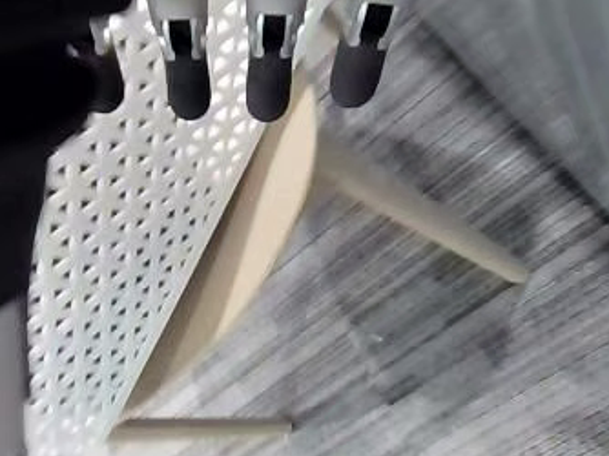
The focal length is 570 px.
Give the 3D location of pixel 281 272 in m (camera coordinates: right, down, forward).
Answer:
(-0.029, 0.056, 0.705)

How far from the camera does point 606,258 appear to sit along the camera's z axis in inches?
20.89

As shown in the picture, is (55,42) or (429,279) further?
(429,279)

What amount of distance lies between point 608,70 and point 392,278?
0.41 meters

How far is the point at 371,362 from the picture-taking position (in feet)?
2.04

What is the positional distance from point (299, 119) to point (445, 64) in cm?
41.6

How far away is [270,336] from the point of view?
0.70 meters

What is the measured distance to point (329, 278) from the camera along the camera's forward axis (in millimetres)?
669

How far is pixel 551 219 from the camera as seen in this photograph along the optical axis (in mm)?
558

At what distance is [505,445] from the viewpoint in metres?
0.54

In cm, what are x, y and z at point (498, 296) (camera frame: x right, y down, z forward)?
(18.6, 6.6, 56.7)

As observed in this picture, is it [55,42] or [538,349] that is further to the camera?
[538,349]

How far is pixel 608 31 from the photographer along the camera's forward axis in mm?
206

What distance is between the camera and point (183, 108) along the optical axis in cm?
16.7

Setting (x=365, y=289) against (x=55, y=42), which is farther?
(x=365, y=289)

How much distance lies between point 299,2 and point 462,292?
1.602 ft

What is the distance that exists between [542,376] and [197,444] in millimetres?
427

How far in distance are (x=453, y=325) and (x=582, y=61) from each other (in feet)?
1.22

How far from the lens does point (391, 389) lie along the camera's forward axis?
1.988 ft

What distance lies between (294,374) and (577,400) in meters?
0.29

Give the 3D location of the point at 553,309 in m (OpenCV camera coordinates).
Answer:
(0.226, 0.075, 0.542)
